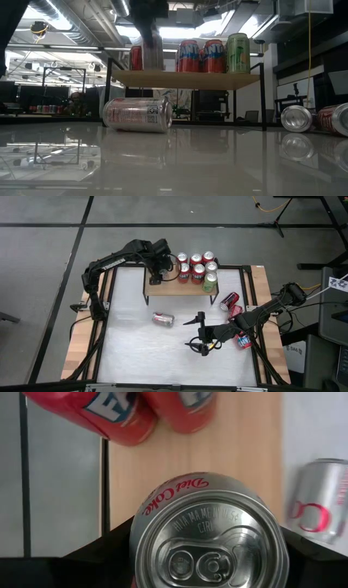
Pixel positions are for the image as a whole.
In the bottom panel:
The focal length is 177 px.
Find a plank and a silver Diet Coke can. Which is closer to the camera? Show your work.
Plank: at (245, 447), depth ~ 18.5 cm
Silver Diet Coke can: at (209, 534), depth ~ 6.6 cm
Comparison: 6.6 < 18.5
Answer: silver Diet Coke can
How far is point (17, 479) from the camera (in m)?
1.398
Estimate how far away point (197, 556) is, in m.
0.066
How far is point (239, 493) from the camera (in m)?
0.067
